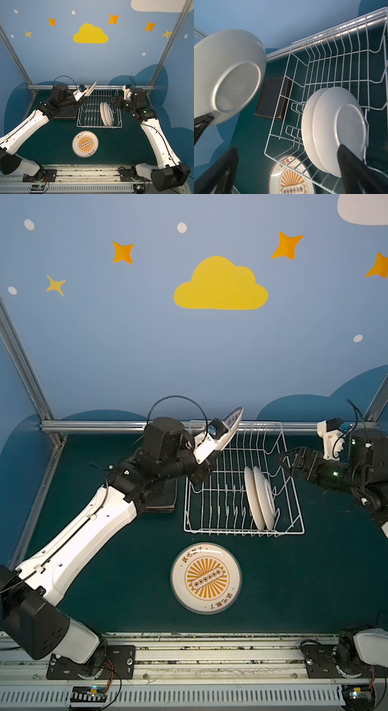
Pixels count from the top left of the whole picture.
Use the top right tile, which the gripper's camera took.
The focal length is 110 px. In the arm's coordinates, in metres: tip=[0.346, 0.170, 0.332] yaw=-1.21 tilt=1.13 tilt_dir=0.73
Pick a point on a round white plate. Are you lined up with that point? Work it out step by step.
Round white plate: at (216, 72)
Where the gripper would land if lowered vertically: (352, 159)
Error right in the picture: about -0.094 m
Error up in the picture: about 0.100 m
Picture right, in the arm's axes = (cos(yaw), sin(yaw)) = (cos(-1.21), sin(-1.21)) = (0.353, -0.936)
Picture up, in the arm's axes = (-sin(yaw), cos(yaw)) = (0.936, 0.353)
Move = error right * picture right + error up * picture up = -0.094 * (0.353, -0.936) + 0.100 * (0.936, 0.353) = (0.060, 0.123) m
Goal = tip + move = (0.346, 0.170) + (0.060, 0.123) = (0.406, 0.293) m
Length of the move = sqrt(0.060^2 + 0.123^2) = 0.137 m
Lined up (within 0.02 m)? 0.137 >= 0.02, so no
